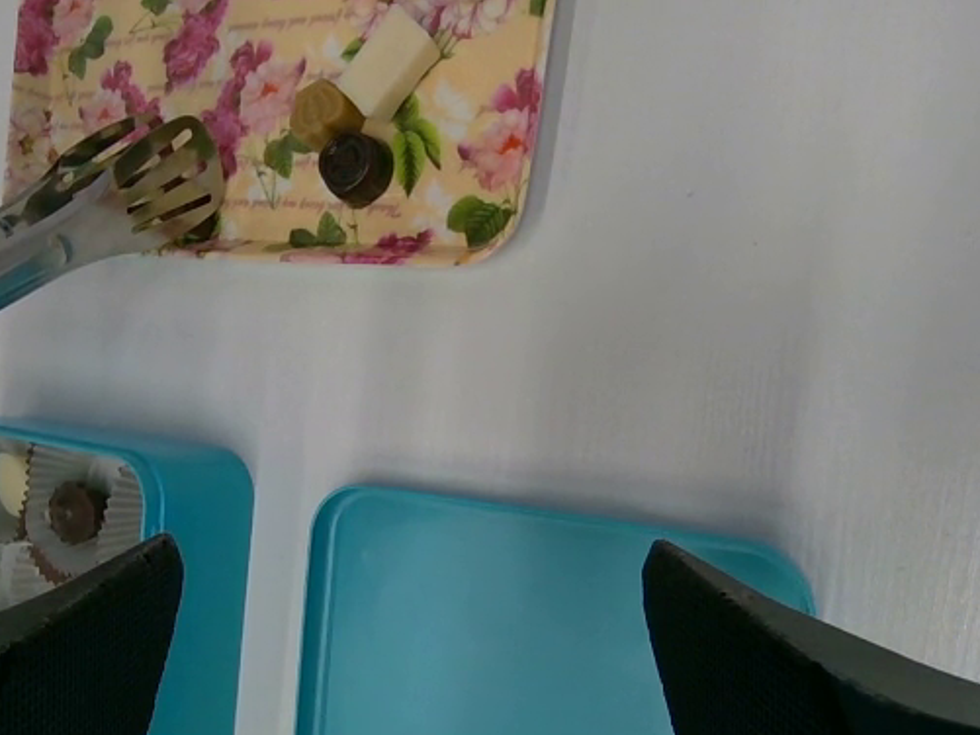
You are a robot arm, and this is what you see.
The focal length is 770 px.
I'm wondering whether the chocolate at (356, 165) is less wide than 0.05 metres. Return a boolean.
true
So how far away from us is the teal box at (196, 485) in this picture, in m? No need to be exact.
around 0.31 metres
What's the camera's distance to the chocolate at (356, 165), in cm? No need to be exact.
around 29 centimetres
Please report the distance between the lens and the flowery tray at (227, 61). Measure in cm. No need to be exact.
around 34 centimetres
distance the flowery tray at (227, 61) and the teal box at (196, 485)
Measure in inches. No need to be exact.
around 7 inches
